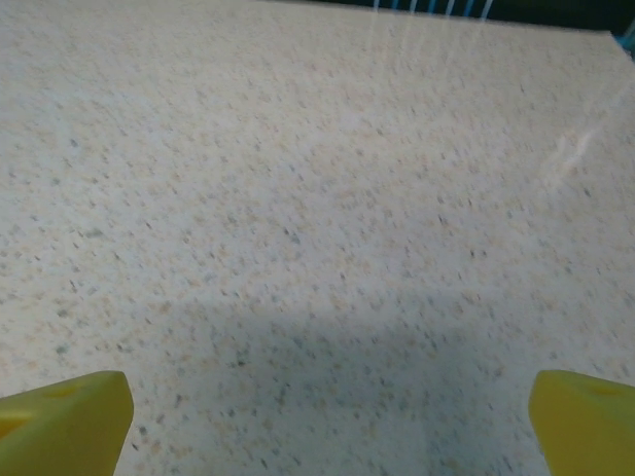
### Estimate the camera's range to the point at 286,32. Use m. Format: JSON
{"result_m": 0.345}

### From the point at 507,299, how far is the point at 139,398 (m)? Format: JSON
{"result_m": 0.173}

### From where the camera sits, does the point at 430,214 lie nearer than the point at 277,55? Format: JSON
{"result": true}

